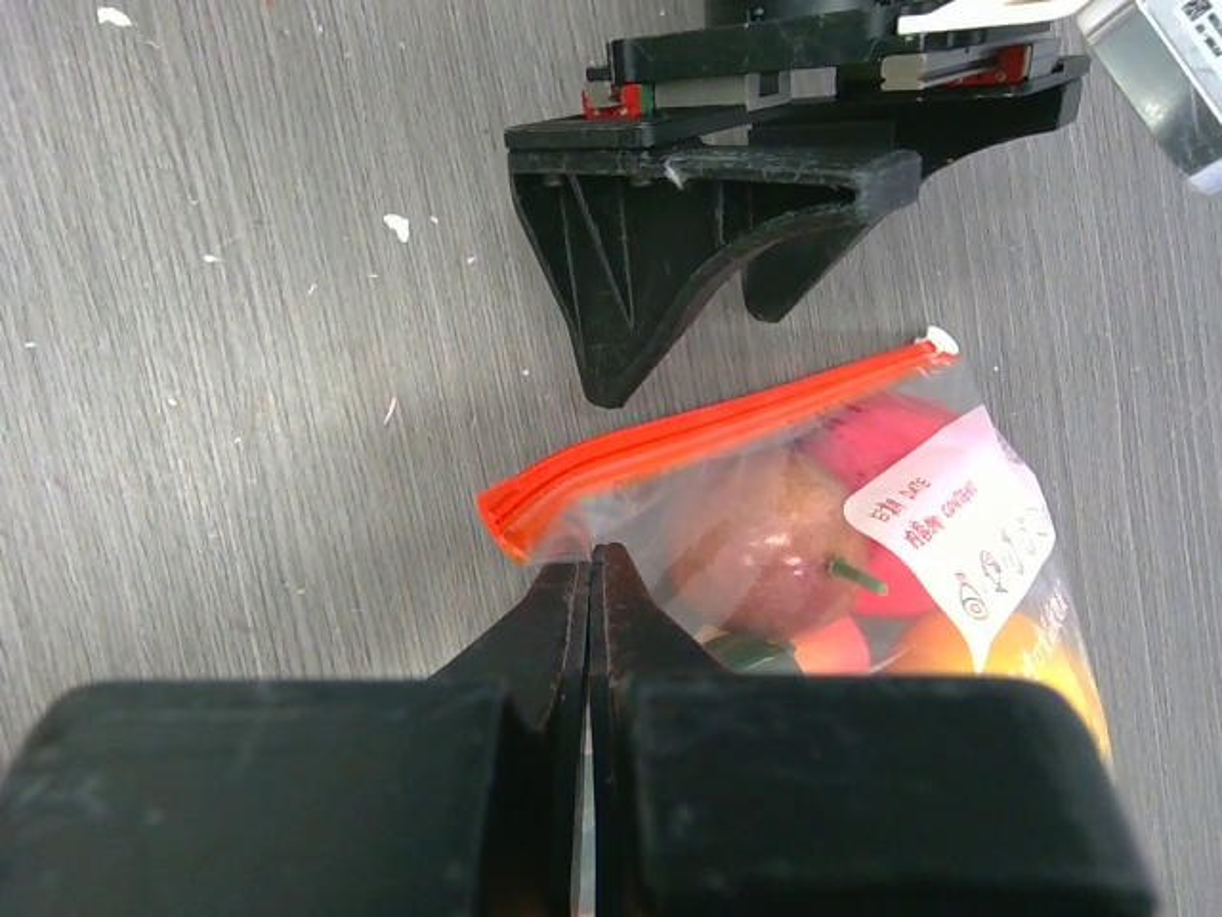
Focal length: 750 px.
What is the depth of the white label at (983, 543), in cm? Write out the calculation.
Actual size ≈ 4.9 cm
Edges: (909, 456), (1026, 592)
Apparent size = √((1026 − 909)² + (592 − 456)²) = 179 px
Distance from the camera = focal length × actual size ÷ apparent size = 750 × 4.9 ÷ 179 = 20.5 cm
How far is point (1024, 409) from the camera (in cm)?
33.6
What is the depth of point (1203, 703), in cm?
37.2
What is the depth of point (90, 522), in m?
0.24
